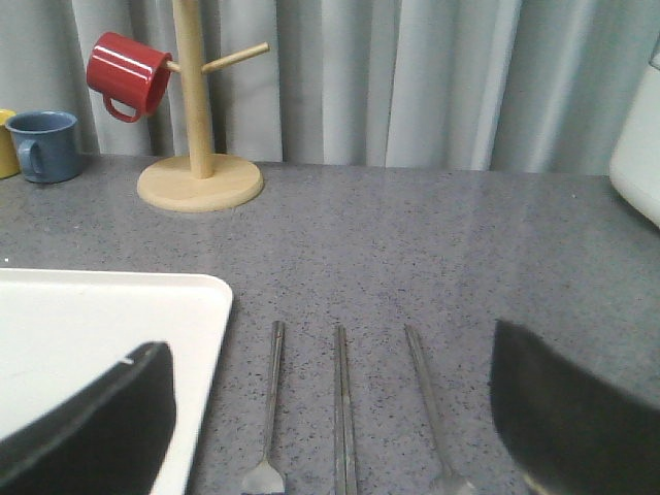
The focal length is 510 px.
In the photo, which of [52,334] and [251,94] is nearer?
[52,334]

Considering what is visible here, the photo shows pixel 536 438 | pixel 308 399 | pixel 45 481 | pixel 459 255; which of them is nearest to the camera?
pixel 45 481

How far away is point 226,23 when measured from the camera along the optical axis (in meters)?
0.619

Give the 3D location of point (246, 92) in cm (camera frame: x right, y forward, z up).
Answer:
(-10.2, 64.7, 18.2)

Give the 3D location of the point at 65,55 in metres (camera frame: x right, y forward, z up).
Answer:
(-0.335, 0.658, 0.232)

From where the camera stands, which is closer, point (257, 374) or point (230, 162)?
point (257, 374)

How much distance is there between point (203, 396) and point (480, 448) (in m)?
0.179

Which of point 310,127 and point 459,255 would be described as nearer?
point 459,255

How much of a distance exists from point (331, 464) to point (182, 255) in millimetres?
260

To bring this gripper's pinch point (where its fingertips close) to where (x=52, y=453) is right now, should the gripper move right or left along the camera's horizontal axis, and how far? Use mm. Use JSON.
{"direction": "left", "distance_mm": 41}

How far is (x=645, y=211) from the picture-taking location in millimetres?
558

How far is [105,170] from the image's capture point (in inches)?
25.36

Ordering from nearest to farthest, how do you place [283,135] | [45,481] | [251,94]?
[45,481] < [251,94] < [283,135]

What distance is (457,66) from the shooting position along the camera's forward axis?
65.0 centimetres

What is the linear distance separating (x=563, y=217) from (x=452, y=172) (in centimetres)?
15.7

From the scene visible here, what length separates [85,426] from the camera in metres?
0.079

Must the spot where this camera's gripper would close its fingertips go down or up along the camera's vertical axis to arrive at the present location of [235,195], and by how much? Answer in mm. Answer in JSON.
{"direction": "up", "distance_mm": 78}

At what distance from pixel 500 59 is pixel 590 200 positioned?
0.678 feet

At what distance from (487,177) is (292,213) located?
0.281 metres

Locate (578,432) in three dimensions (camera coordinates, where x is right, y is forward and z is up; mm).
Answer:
(40, 81, -31)

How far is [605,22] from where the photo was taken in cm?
62.6

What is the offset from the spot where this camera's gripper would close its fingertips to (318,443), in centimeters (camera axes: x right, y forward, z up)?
(-0.8, 20.2, -9.8)

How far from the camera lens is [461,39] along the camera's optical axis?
0.633 m

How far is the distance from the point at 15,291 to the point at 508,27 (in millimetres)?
587

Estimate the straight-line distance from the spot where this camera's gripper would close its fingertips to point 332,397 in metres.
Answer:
0.247

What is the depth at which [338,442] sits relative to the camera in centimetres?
31.8

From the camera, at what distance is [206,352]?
380 millimetres
